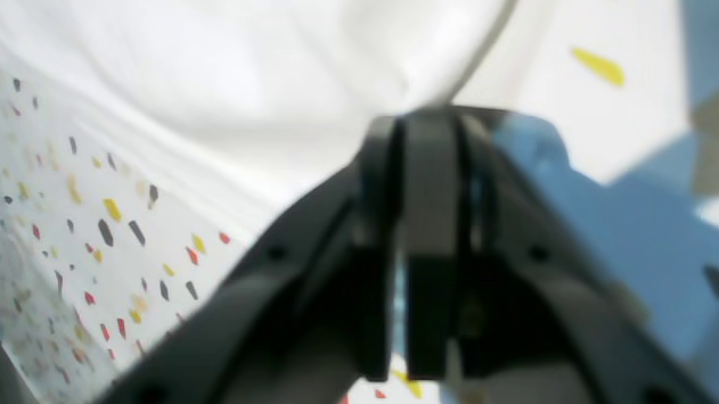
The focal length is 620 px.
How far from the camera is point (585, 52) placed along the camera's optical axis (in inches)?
3.47

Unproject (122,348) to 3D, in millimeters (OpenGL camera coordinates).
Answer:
(-119, -75, -329)

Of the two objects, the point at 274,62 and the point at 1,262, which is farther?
the point at 1,262

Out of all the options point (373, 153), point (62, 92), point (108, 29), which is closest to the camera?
point (373, 153)

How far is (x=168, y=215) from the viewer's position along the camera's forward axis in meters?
0.223

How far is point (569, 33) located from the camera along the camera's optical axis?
0.089m

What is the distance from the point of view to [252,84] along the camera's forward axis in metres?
0.151

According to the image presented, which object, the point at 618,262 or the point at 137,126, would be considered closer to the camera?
the point at 618,262

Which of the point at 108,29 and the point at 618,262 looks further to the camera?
the point at 108,29

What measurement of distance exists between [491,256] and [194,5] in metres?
0.112

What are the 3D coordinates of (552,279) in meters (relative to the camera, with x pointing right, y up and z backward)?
(0.025, -0.010, -0.078)

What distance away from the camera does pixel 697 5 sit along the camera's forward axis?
0.075 m

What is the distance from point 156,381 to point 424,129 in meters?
0.056

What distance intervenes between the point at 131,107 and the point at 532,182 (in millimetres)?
156

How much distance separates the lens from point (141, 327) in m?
0.290

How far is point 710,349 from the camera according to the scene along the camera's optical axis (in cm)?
8.8

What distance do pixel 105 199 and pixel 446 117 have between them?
20.1 cm

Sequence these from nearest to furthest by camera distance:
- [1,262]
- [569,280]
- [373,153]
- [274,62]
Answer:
[569,280] < [373,153] < [274,62] < [1,262]

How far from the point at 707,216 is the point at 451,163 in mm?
37

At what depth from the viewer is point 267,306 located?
0.252 ft

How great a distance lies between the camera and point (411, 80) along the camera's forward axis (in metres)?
0.114

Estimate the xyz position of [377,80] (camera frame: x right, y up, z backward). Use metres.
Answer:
(0.004, 0.023, -0.119)
